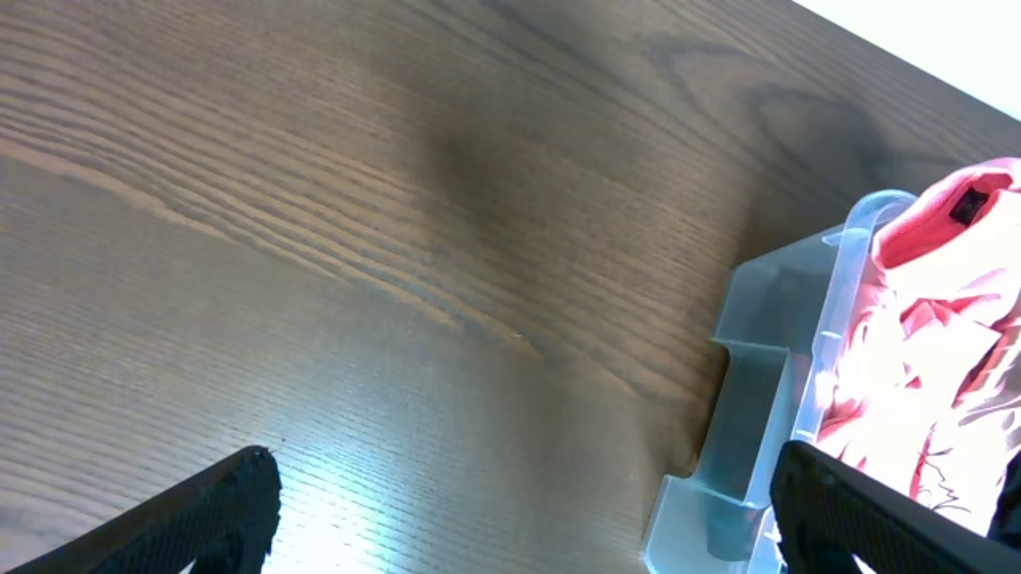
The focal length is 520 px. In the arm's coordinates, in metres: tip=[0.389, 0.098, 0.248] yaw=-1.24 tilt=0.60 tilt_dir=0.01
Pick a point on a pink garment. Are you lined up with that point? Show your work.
Pink garment: at (919, 372)
Spot straight below the gripper: (429, 381)
Error right in the image ≈ 0.233 m
Error up in the image ≈ 0.012 m
Image right, in the arm's axes = (cos(yaw), sin(yaw)) = (cos(-1.24), sin(-1.24)) = (0.325, -0.946)
Image up, in the arm's axes = (-sin(yaw), cos(yaw)) = (0.946, 0.325)
Move = error right * image right + error up * image up = 0.233 * (0.325, -0.946) + 0.012 * (0.946, 0.325) = (0.087, -0.217) m
Goal = tip + move = (0.389, 0.098) + (0.087, -0.217) = (0.476, -0.119) m
Distance to move = sqrt(0.087^2 + (-0.217)^2) = 0.234 m
Lined up (within 0.02 m)? 0.234 >= 0.02, so no
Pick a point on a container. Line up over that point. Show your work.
Container: at (792, 289)
Spot straight below the gripper: (429, 381)
Error right in the image ≈ 0.220 m
Error up in the image ≈ 0.061 m
Image right, in the arm's axes = (cos(yaw), sin(yaw)) = (cos(-1.24), sin(-1.24)) = (0.325, -0.946)
Image up, in the arm's axes = (-sin(yaw), cos(yaw)) = (0.946, 0.325)
Move = error right * image right + error up * image up = 0.220 * (0.325, -0.946) + 0.061 * (0.946, 0.325) = (0.129, -0.188) m
Goal = tip + move = (0.389, 0.098) + (0.129, -0.188) = (0.518, -0.090) m
Distance to move = sqrt(0.129^2 + (-0.188)^2) = 0.228 m
Already lined up (within 0.02 m)? 0.228 >= 0.02, so no
